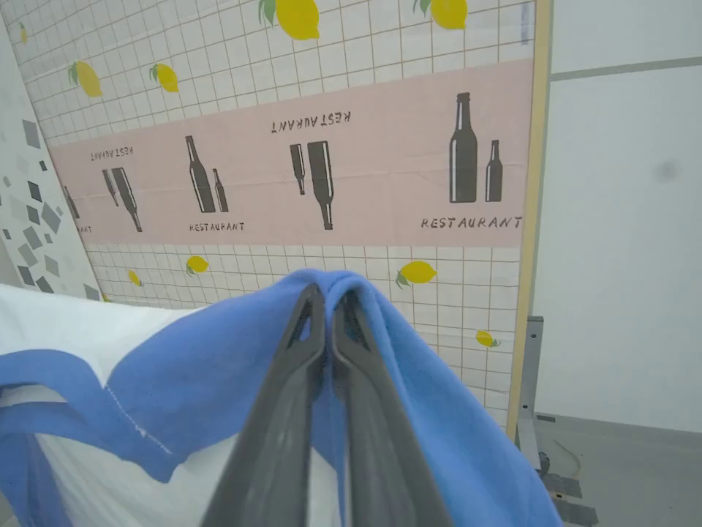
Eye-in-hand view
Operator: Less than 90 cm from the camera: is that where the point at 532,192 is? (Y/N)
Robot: Y.
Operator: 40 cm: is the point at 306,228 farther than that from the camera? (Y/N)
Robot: Y.
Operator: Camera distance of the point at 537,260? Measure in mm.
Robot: 848 mm.
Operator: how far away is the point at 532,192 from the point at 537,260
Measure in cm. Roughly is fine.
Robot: 27 cm.
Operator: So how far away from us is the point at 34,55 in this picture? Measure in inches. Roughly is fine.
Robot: 34 in.
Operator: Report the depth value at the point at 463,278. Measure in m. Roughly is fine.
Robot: 0.73 m.
